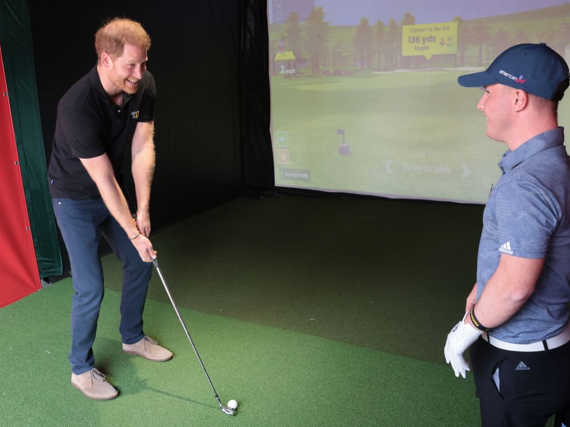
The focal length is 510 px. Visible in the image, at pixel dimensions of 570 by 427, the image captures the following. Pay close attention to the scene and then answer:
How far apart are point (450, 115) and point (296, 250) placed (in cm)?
222

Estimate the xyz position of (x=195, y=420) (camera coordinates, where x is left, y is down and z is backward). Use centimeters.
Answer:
(35, 82, -203)

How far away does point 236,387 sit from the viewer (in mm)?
2246

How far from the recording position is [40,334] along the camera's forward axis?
8.97ft

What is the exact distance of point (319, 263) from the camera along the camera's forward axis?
3.67m

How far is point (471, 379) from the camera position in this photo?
221 centimetres

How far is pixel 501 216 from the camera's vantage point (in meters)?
1.06

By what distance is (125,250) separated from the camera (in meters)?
2.27

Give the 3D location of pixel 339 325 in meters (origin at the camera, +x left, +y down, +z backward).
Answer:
(-0.29, 0.61, -2.77)

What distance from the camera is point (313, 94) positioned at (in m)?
5.53

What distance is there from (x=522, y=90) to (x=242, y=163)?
480cm

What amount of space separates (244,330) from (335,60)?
3.54 metres

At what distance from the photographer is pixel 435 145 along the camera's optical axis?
509 cm

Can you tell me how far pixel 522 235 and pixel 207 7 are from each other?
455 centimetres

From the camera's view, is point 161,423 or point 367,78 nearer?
point 161,423

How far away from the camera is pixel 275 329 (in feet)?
8.98

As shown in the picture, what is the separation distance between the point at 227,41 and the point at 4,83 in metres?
2.72

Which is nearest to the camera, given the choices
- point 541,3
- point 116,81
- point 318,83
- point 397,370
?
point 116,81

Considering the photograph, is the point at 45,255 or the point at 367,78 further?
the point at 367,78

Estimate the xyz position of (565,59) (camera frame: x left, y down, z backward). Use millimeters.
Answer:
(-2487, -1369, -4475)

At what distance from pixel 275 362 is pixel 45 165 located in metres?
1.99

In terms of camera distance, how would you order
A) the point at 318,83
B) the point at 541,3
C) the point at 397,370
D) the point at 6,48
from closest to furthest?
the point at 397,370 → the point at 6,48 → the point at 541,3 → the point at 318,83
